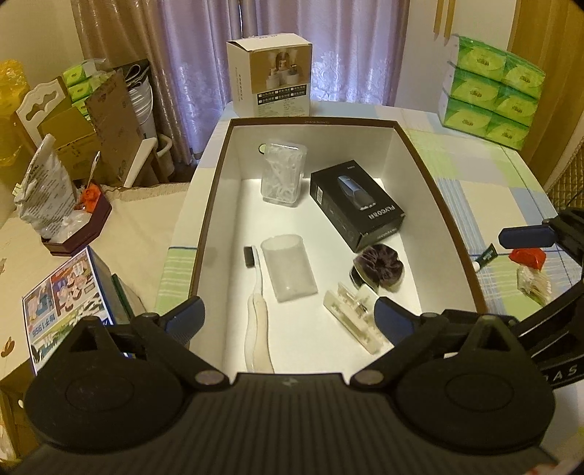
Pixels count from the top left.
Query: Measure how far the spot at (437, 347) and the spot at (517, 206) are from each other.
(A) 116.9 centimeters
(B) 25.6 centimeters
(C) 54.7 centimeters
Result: (C)
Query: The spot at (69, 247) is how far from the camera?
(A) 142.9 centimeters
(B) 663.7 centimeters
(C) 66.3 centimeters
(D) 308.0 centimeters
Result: (C)
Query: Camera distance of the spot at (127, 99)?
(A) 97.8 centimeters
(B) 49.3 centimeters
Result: (A)
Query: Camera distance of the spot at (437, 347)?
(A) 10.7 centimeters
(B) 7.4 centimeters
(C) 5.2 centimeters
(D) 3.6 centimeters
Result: (B)
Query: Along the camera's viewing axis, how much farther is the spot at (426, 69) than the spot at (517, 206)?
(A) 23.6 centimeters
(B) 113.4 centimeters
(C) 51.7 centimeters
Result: (C)
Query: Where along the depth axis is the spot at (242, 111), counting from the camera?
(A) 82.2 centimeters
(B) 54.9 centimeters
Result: (B)
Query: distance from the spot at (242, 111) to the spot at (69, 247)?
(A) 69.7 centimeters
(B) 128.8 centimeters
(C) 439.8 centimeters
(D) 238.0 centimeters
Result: (A)
